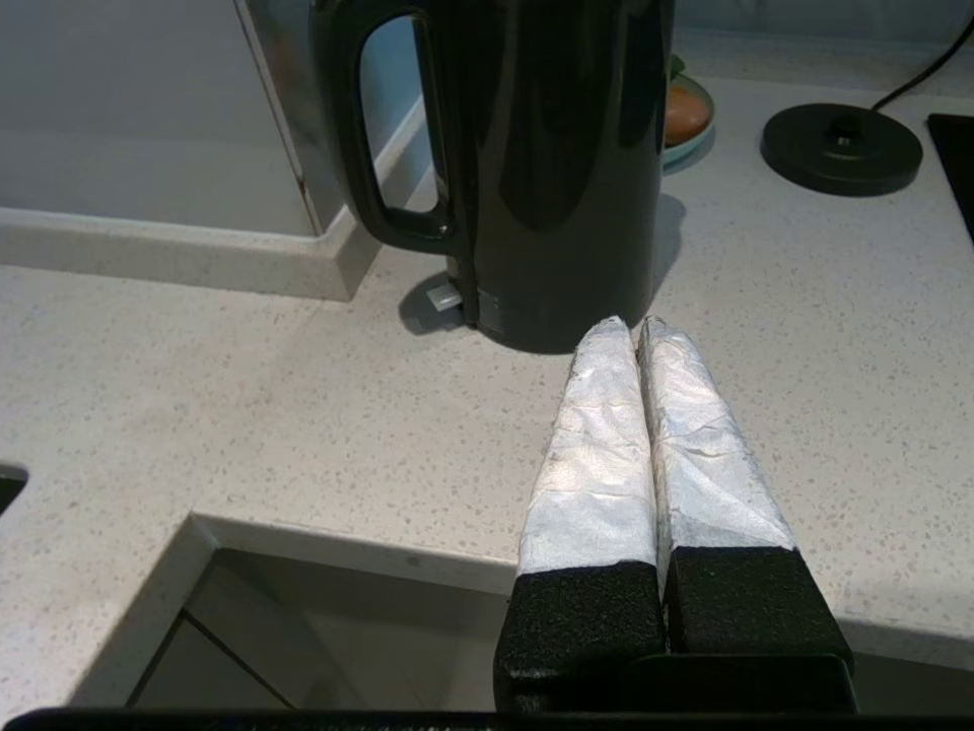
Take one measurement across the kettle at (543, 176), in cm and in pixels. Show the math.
Actual span ≈ 17.4 cm
Edge pixels: (342, 176), (659, 176)
Span in pixels = 659 - 342 = 317 px
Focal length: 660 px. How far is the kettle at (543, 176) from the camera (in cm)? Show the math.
Distance = focal length · actual span / span in pixels = 660 · 17.4 / 317 = 36.2 cm
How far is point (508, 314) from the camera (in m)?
0.42
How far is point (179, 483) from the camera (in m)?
0.38
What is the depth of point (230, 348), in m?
0.45
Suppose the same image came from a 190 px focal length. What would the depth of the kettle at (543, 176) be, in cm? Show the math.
Distance = focal length · actual span / span in pixels = 190 · 17.4 / 317 = 10.4 cm
